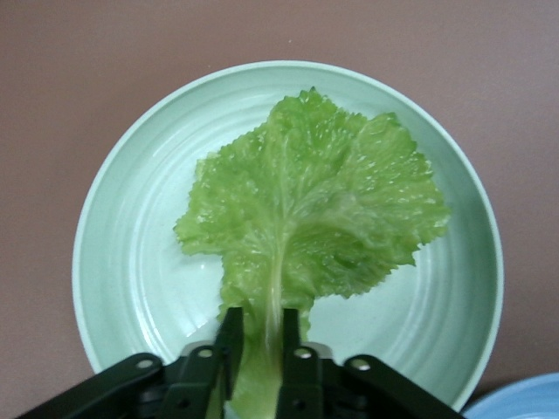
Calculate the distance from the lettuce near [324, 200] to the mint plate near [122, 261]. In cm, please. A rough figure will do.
10cm
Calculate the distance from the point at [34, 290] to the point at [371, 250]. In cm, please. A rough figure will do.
17cm
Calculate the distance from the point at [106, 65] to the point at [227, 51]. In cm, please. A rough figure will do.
8cm
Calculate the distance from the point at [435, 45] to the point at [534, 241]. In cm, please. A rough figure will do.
14cm
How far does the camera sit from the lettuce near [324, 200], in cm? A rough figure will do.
16cm
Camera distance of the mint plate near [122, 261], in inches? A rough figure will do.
6in
